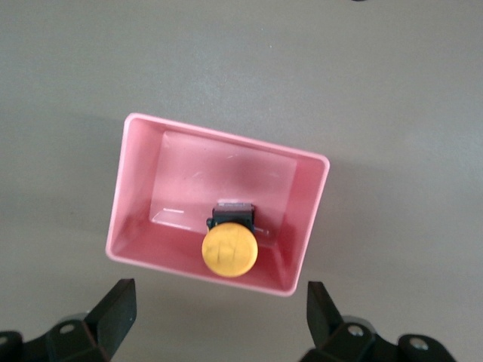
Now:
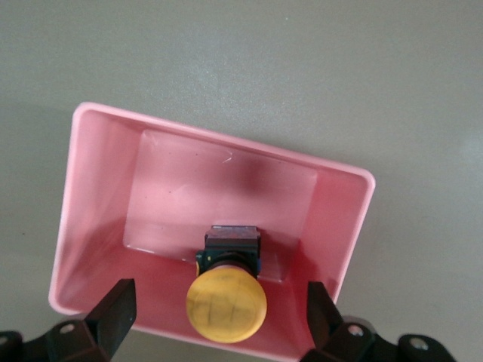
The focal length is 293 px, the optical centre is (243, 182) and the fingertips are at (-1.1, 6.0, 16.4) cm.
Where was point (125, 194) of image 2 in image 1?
[151, 181]
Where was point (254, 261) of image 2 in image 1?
[249, 224]
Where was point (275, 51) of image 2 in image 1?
[263, 70]
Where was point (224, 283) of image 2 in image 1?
[228, 232]
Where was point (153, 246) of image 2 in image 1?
[172, 220]
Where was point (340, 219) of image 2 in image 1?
[309, 192]
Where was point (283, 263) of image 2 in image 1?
[272, 230]
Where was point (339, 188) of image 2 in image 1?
[309, 171]
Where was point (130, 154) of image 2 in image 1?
[155, 150]
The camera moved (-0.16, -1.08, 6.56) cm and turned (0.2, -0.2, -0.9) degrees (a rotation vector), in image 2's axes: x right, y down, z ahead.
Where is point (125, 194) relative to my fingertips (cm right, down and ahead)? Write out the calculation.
Match in image 1: (151, 181)
Lens distortion: small
Without the rotation = (151, 181) rotated by (-0.2, 0.2, 0.9) degrees = (152, 181)
Disparity in x = 152 - 125 = 27 px
Pixels from centre = 152 - 243 = -91 px
Depth = (focal length · move right - pixels from centre · move ahead) / disparity = (293 · (-0.16) - (-91) · 6.56) / 27 = (-46.88 - (-596.96)) / 27 = 550.08 / 27 = 20.4 cm
Right of the camera = (x - centre x) · depth / focal length = (125 - 243) · 20.4 / 293 = -8.2 cm
Down from the camera = (y - centre y) · depth / focal length = (194 - 182) · 20.4 / 293 = 0.8 cm
From the fingertips = (right, down, depth) - fingertips = (-8.2, 0.8, 20.4) - (-1.1, 6.0, 16.4) = (-7.1, -5.2, 4.0) cm
Is that point where the fingertips would close? no
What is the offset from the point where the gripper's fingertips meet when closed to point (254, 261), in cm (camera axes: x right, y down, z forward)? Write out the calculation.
Match in image 1: (249, 224)
Lens distortion: small
Without the rotation = (249, 224) rotated by (-0.2, 0.2, 0.9) degrees = (249, 225)
Disparity in y = 225 - 261 = -36 px
Pixels from centre = 225 - 182 = 43 px
Depth = (focal length · move down - pixels from centre · move ahead) / disparity = (293 · (-1.08) - 43 · 6.56) / (-36) = (-316.44 - 282.08) / (-36) = -598.52 / (-36) = 16.6 cm
Right of the camera = (x - centre x) · depth / focal length = (254 - 243) · 16.6 / 293 = 0.6 cm
Down from the camera = (y - centre y) · depth / focal length = (261 - 182) · 16.6 / 293 = 4.5 cm
From the fingertips = (right, down, depth) - fingertips = (0.6, 4.5, 16.6) - (-1.1, 6.0, 16.4) = (1.7, -1.5, 0.2) cm
Is that point where the fingertips would close? maybe
